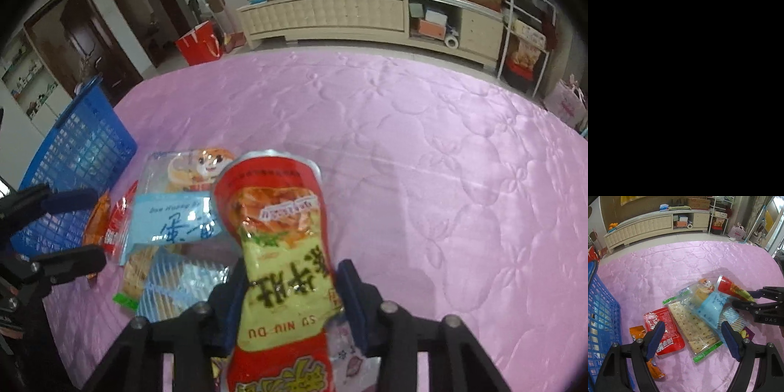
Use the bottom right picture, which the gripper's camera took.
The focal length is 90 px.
The estimated distance from the point at [627, 299] to the orange packet seen at [652, 366] is 15.8 cm.
Comparing the point at [625, 300] with the cracker pack seen at [692, 325], the nearer to the camera is the cracker pack seen at [692, 325].
In this photo, of the orange packet seen at [652, 366] and the purple packet seen at [747, 334], the one closer to the camera is the orange packet.
The vector from the point at [681, 305] to the pouch seen at [733, 289] has a length of 10.4 cm.
